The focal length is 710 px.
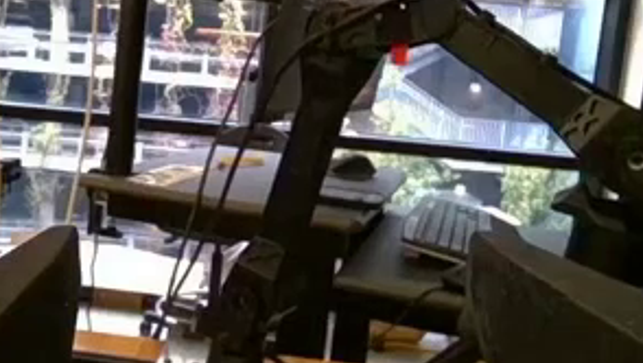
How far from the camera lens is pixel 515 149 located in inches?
141.14

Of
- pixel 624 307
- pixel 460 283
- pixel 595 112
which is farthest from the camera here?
pixel 460 283

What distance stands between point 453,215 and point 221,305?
2.466 feet

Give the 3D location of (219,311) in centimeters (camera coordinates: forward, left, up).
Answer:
(71.1, 10.3, -13.0)

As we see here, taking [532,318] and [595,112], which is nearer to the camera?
[532,318]

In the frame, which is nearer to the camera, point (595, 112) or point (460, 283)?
point (595, 112)

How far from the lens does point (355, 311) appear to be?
102.4cm

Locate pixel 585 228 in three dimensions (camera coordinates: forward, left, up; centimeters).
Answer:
(58.1, -19.5, -3.4)

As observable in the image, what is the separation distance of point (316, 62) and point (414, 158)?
2.888m

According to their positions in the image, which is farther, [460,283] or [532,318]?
[460,283]

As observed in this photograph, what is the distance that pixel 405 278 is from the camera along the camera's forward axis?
1059 mm

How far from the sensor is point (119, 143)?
112.5 cm

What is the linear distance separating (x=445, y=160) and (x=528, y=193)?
0.430 metres

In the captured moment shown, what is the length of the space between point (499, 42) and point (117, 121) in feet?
2.311

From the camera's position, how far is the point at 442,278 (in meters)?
1.061

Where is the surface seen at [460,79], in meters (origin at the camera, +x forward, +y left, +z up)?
(3.466, -0.632, 0.482)

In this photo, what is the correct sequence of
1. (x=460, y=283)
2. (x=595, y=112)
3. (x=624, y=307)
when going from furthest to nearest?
(x=460, y=283) > (x=595, y=112) > (x=624, y=307)

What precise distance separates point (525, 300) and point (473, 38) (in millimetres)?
530

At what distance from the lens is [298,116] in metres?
0.669

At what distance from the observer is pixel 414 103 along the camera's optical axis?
344.9cm

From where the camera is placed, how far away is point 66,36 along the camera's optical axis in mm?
3182

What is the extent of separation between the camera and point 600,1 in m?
3.597

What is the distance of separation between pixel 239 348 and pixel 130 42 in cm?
56.4
